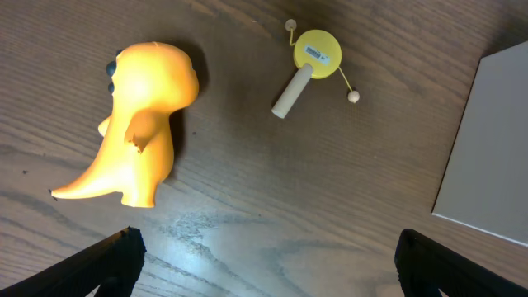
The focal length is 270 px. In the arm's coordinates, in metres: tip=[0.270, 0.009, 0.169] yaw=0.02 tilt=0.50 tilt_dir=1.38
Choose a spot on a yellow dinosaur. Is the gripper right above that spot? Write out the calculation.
Yellow dinosaur: pixel (154, 81)
Where the gripper would land: (244, 187)
Offset right in the image ≈ -0.075 m
Offset up in the image ≈ 0.090 m
Image right, in the arm's axes = (cos(yaw), sin(yaw)) = (cos(0.02), sin(0.02)) = (1.000, 0.020)
Image up, in the arm's axes = (-sin(yaw), cos(yaw)) = (-0.020, 1.000)
Move = offset right × image right + offset up × image up = -0.075 × (1.000, 0.020) + 0.090 × (-0.020, 1.000) = (-0.077, 0.088) m
Goal = tip + move = (0.270, 0.009) + (-0.077, 0.088) = (0.193, 0.097) m
Length of the move = √((-0.077)² + 0.088²) = 0.117 m
Lined up (within 0.02 m)? 0.117 ≥ 0.02, so no
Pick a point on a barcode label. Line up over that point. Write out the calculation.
Barcode label: pixel (310, 50)
Where the gripper would land: (244, 187)
Offset right in the image ≈ 0.063 m
Offset up in the image ≈ 0.140 m
Image right, in the arm's axes = (cos(yaw), sin(yaw)) = (cos(0.02), sin(0.02)) = (1.000, 0.020)
Image up, in the arm's axes = (-sin(yaw), cos(yaw)) = (-0.020, 1.000)
Move = offset right × image right + offset up × image up = 0.063 × (1.000, 0.020) + 0.140 × (-0.020, 1.000) = (0.060, 0.141) m
Goal = tip + move = (0.270, 0.009) + (0.060, 0.141) = (0.330, 0.150) m
Length of the move = √(0.060² + 0.141²) = 0.153 m
Already lined up (within 0.02 m)? 0.153 ≥ 0.02, so no
